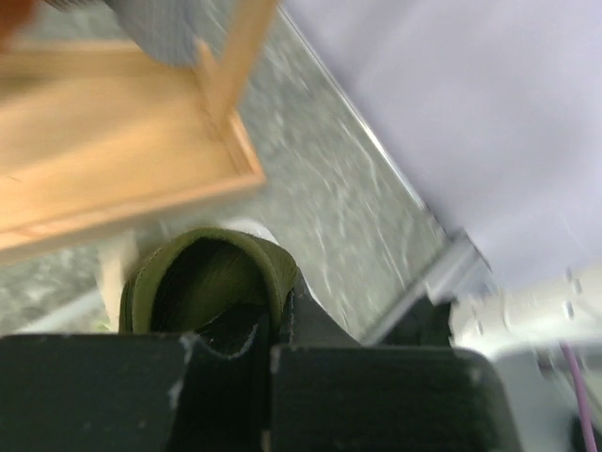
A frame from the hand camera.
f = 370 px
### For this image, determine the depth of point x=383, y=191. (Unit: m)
Roughly 0.682 m from the viewpoint.

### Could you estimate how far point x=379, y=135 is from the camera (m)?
About 0.747 m from the camera.

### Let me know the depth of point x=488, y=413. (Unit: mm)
The camera is 29 mm from point x=488, y=413.

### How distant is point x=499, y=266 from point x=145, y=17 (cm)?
72.5 cm

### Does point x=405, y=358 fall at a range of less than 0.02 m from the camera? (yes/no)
no

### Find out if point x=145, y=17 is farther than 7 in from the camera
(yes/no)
yes

